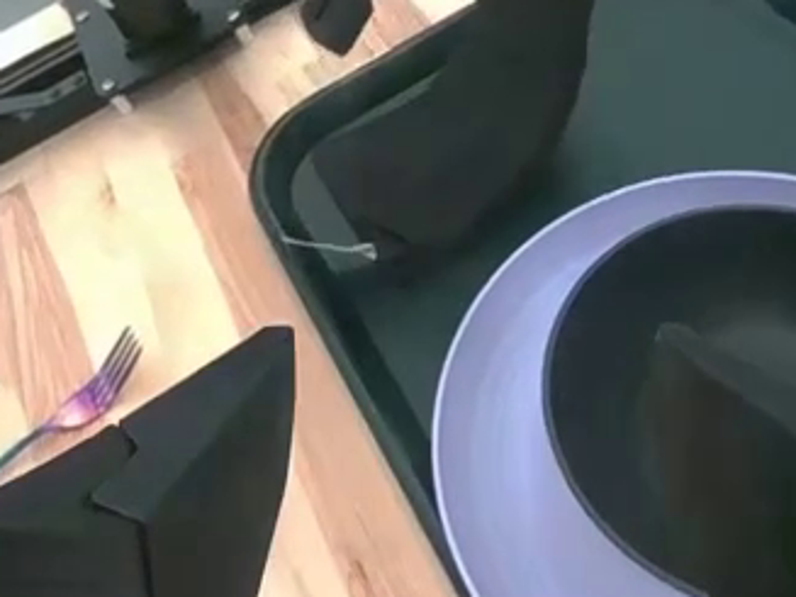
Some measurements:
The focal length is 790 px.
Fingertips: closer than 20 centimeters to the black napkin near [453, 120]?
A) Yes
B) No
B) No
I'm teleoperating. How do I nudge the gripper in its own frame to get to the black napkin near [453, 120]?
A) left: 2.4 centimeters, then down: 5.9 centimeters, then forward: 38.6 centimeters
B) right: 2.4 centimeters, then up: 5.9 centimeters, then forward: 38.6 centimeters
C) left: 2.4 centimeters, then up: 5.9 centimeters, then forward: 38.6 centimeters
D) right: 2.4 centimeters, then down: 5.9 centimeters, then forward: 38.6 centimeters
D) right: 2.4 centimeters, then down: 5.9 centimeters, then forward: 38.6 centimeters
